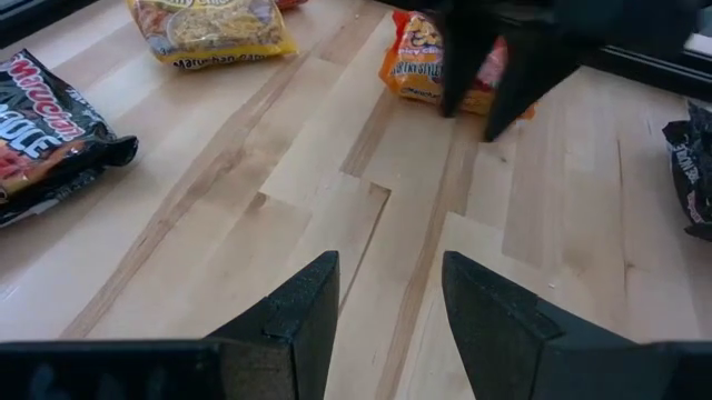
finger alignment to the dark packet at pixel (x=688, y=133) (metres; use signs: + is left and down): (-0.275, -0.007)
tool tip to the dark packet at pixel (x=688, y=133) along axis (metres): 0.216
